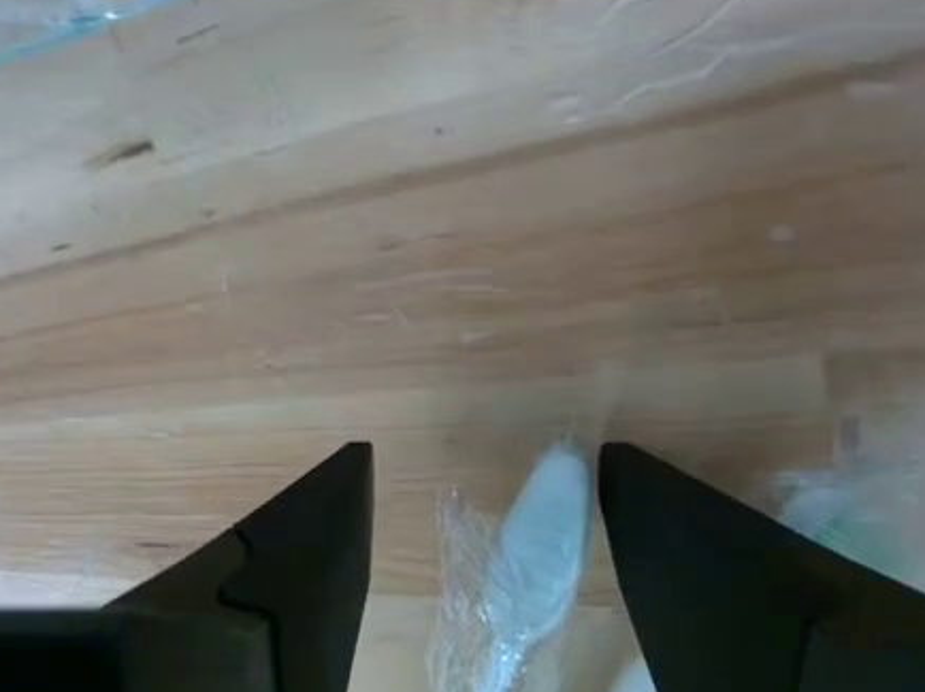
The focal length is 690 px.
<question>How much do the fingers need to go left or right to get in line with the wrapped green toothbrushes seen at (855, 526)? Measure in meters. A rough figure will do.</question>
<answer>right 0.05 m</answer>
